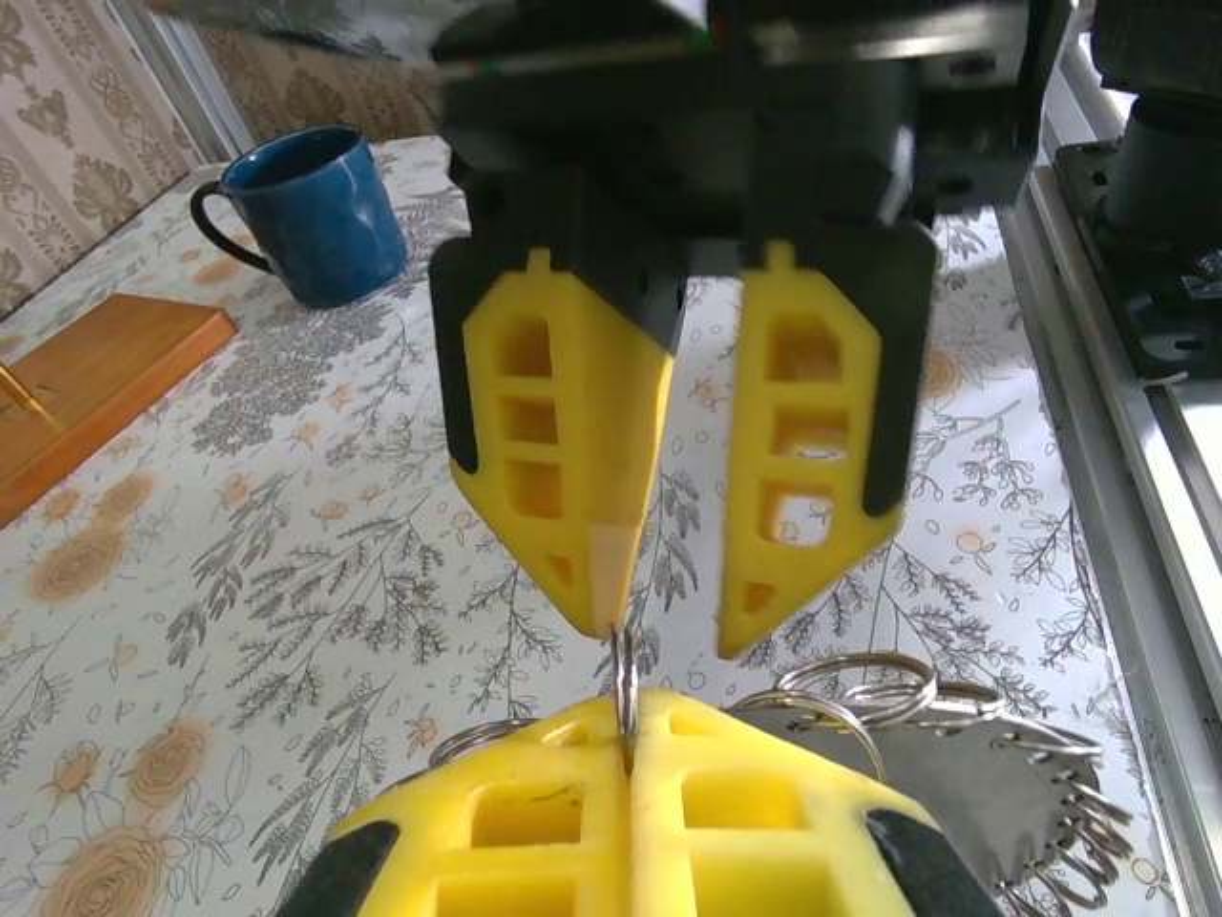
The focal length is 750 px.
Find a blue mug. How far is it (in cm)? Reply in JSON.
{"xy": [308, 191], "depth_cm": 42.1}
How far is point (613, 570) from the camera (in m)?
0.133
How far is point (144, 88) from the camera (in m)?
0.702
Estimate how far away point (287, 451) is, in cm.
38.2
